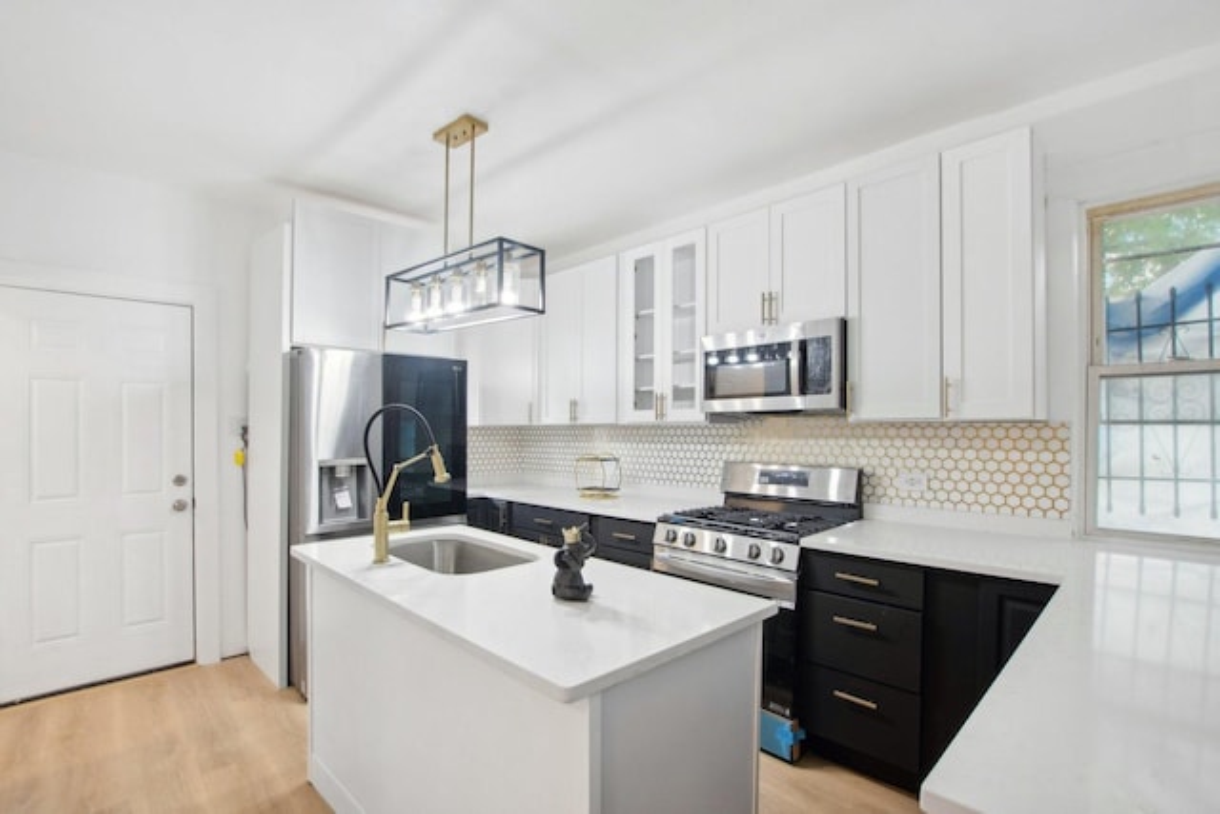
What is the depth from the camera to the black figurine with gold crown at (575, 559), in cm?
161.6
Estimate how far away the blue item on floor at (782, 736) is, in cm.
246.3
